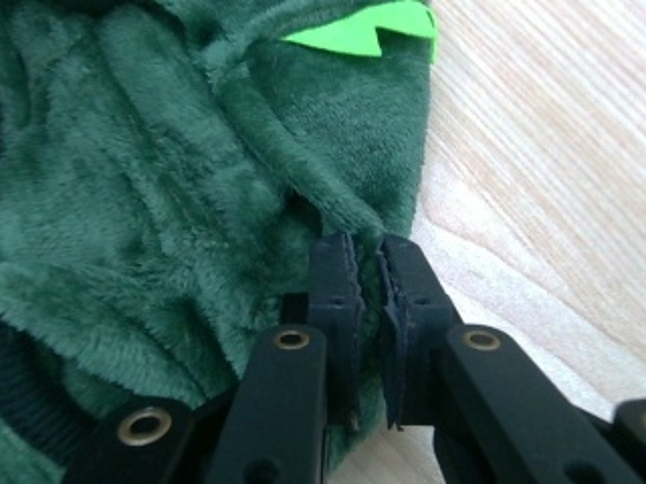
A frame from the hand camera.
Who is nearer to the camera, pixel column 568, row 105 or pixel column 235, row 111?
(A) pixel column 235, row 111
(B) pixel column 568, row 105
(A)
What is the depth value of pixel column 420, row 370?
(A) 1.4 in
(B) 2.0 in
(C) 2.9 in
(C)
What's the distance to pixel column 301, row 347 from the camera position?
(A) 4.1 in
(B) 1.7 in
(C) 2.6 in
(D) 6.3 in
(C)
